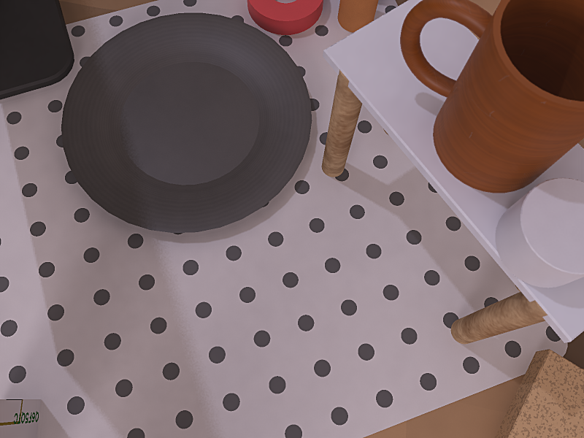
From where this photo was taken, how far away is the plate at (186, 123)?
Options: 44.9 centimetres | 20.9 centimetres | 96.6 centimetres
44.9 centimetres
is the cylinder at (544, 234) nearer to camera compared to the surface at (115, 31)
Options: No | Yes
Yes
Please give distance of the mug at (494, 100) from the surface at (352, 166).
Options: 22.2 centimetres | 11.8 centimetres
22.2 centimetres
